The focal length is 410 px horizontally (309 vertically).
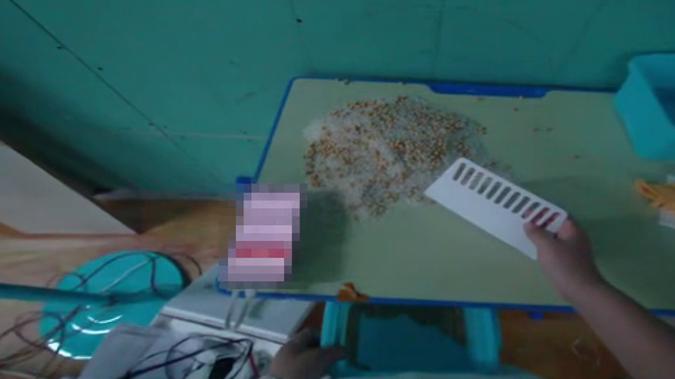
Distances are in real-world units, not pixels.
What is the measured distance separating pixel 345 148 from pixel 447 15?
0.893 feet

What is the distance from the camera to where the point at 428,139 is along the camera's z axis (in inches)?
21.18

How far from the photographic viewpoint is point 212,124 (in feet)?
2.986

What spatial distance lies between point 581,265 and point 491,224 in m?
0.121

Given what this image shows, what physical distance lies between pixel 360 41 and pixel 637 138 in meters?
0.441

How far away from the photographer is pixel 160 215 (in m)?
1.348

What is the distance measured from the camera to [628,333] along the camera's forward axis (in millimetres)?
308

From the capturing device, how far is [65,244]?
1.374 m

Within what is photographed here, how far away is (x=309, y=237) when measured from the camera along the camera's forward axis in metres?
0.514

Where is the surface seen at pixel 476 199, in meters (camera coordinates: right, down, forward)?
(0.158, 0.014, 0.448)

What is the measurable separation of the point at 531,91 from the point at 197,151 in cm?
78.9

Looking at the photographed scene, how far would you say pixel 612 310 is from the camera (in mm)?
322

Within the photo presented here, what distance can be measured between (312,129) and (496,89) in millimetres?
300

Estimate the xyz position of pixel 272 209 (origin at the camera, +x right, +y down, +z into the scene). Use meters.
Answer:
(-0.073, 0.029, 0.517)

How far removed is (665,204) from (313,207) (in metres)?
0.442

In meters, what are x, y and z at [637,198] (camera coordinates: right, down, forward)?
(0.383, 0.015, 0.468)

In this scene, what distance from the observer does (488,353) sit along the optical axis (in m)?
0.440

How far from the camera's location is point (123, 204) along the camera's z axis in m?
1.388
